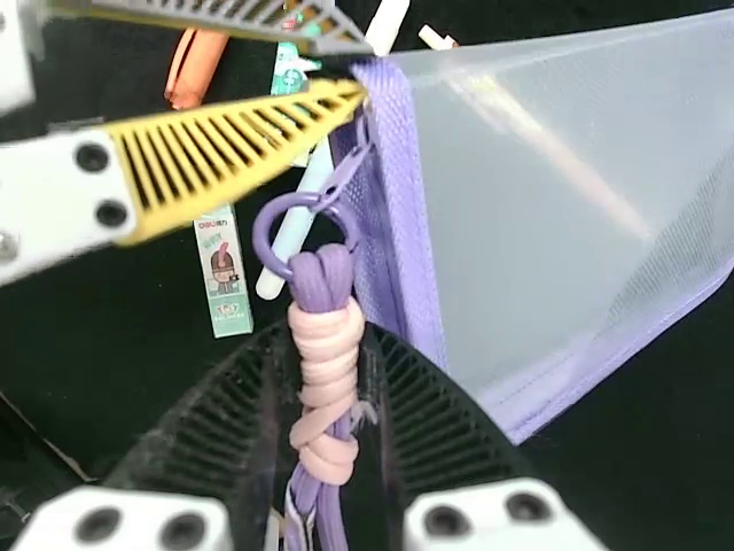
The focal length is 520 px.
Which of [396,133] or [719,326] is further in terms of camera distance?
[719,326]

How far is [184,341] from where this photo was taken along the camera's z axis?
235 mm

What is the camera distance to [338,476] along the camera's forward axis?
0.401ft

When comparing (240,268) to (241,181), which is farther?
(240,268)

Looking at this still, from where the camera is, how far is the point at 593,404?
264 millimetres

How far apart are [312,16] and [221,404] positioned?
82 millimetres

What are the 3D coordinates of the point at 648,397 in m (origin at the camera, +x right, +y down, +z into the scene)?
(0.147, 0.066, 0.267)

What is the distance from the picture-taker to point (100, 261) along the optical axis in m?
0.23

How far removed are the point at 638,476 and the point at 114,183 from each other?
28.7cm

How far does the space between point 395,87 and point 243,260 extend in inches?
5.05

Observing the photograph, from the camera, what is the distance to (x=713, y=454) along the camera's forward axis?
0.28m

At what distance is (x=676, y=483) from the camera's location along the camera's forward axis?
275mm

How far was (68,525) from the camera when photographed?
7.1 cm

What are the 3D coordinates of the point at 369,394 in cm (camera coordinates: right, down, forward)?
(0.2, 2.8, 11.6)

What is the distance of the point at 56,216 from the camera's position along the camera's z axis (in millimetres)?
88

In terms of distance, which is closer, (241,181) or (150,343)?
(241,181)

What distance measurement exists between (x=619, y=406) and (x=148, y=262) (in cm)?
23.9
